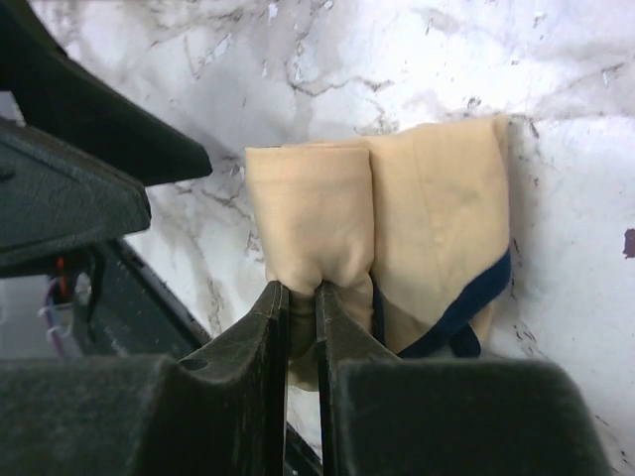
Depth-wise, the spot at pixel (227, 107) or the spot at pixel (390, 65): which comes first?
spot at pixel (390, 65)

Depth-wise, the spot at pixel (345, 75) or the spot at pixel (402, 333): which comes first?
spot at pixel (402, 333)

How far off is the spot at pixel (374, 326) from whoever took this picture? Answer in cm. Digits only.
14.1

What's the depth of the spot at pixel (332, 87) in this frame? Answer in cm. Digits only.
16.0

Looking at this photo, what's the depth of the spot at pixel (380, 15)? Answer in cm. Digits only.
14.4

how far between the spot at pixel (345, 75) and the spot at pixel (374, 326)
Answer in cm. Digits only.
9.9

